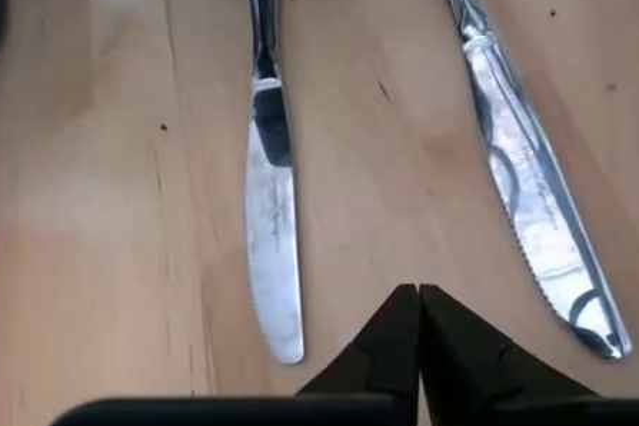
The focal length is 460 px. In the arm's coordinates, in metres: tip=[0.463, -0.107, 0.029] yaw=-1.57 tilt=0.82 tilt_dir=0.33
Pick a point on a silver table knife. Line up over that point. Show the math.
Silver table knife: pixel (542, 215)
Going straight down, the gripper lands at: (441, 329)
Offset right in the image ≈ 0.031 m
Offset up in the image ≈ 0.029 m
Image right, in the arm's axes = (cos(yaw), sin(yaw)) = (cos(-1.57), sin(-1.57)) = (0.001, -1.000)
Image up, in the arm's axes = (-sin(yaw), cos(yaw)) = (1.000, 0.001)
Move = offset right × image right + offset up × image up = 0.031 × (0.001, -1.000) + 0.029 × (1.000, 0.001) = (0.029, -0.031) m
Goal = tip + move = (0.463, -0.107) + (0.029, -0.031) = (0.492, -0.138) m
Length of the move = √(0.029² + (-0.031)²) = 0.042 m
Lined up to begin with (within 0.02 m)? 0.042 ≥ 0.02, so no
